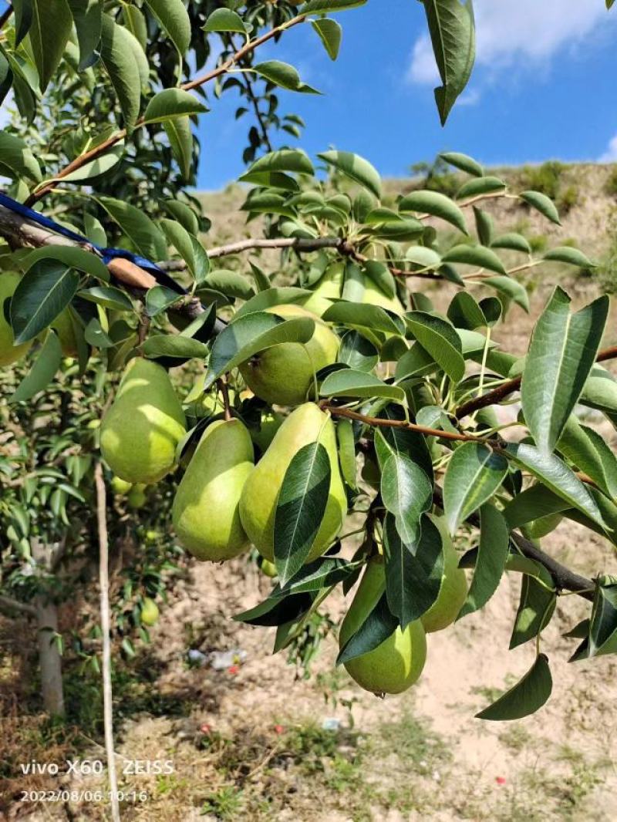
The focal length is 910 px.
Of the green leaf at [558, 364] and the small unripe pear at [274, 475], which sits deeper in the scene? The small unripe pear
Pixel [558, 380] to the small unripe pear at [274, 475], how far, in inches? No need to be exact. Approximately 8 in
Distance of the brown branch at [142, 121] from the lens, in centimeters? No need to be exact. Approximately 78 cm
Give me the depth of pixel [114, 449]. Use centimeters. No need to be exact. Approximately 71 cm
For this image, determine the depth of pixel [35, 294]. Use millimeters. Approximately 660 mm
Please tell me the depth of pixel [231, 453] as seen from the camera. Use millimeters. Approximately 682 mm
